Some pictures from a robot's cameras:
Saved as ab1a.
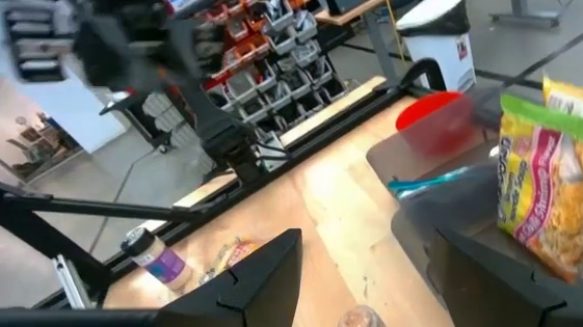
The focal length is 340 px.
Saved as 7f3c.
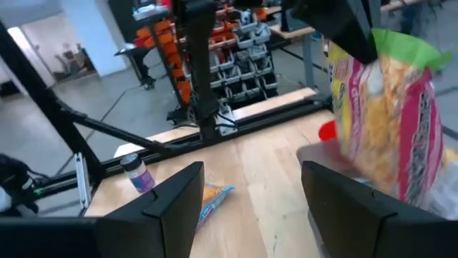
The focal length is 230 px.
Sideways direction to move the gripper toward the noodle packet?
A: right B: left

A

